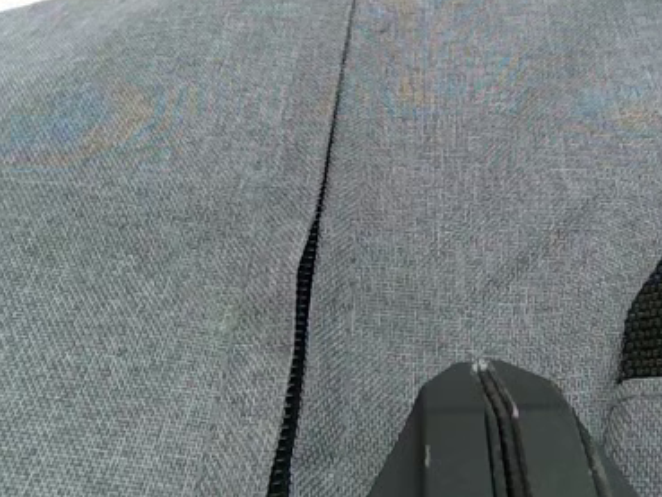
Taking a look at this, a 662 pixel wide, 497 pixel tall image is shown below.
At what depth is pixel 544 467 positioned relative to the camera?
0.06 meters

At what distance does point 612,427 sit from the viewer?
8.5 cm

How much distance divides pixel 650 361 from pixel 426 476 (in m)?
0.04

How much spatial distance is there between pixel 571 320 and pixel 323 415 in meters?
0.04

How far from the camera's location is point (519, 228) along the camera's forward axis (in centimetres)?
11.5

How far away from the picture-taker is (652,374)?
8.8 cm

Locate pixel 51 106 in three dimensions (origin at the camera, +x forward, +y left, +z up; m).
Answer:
(0.147, 0.054, 0.027)

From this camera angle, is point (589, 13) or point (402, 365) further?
point (589, 13)

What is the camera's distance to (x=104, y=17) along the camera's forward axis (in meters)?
0.18

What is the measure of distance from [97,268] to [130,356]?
1.9 centimetres

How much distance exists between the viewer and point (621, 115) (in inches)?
5.06

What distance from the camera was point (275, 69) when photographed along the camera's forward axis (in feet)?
0.50

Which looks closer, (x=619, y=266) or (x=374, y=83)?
(x=619, y=266)

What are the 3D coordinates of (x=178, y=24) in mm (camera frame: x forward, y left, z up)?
(168, 34, 50)

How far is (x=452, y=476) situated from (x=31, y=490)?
0.173 feet

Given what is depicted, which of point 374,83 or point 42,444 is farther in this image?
point 374,83

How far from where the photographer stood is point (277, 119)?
0.460 ft

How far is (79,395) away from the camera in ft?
0.32

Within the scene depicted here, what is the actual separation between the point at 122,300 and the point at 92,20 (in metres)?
0.10

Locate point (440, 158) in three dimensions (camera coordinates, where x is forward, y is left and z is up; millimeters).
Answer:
(129, -20, 16)
